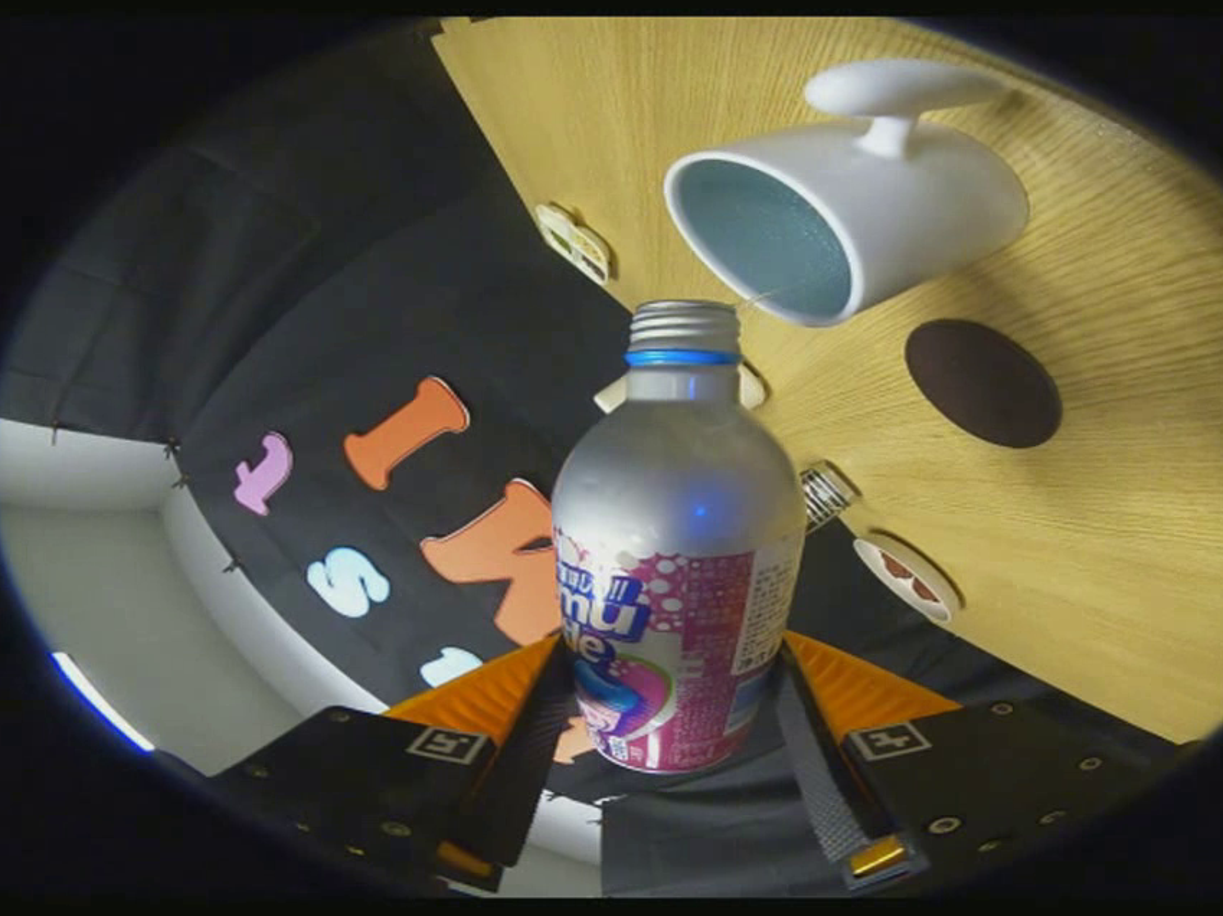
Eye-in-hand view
In this image, the depth of the bottle is roughly 3.7 in.
Taking depth into account, the cup at x=876, y=199 and the coaster at x=983, y=382 are 5.8 in apart.
The camera's distance to the cup comes out to 2.7 in.
